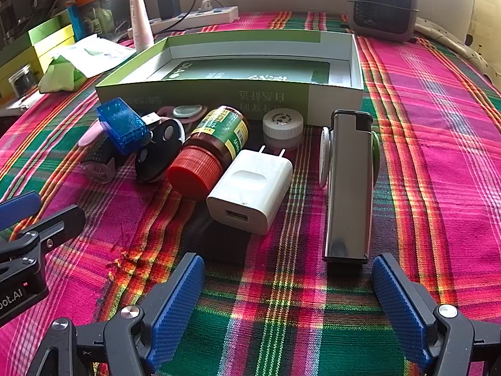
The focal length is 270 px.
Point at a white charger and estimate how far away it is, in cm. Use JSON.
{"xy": [251, 190], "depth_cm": 12.9}
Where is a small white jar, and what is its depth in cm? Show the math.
Position in the image: (284, 127)
Opposite edges: (263, 132), (304, 128)
Size in pixels = sqrt((304 - 263)^2 + (132 - 128)^2) = 41 px
Actual size: about 2.6 cm
Distance = focal length * actual size / size in pixels = 270 * 2.6 / 41 = 17.1 cm
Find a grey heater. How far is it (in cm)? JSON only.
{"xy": [383, 4], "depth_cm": 33.4}
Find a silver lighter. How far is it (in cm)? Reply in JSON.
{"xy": [349, 188], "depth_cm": 12.4}
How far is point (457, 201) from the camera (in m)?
0.146
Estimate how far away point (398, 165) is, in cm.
16.8
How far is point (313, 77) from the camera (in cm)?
25.3
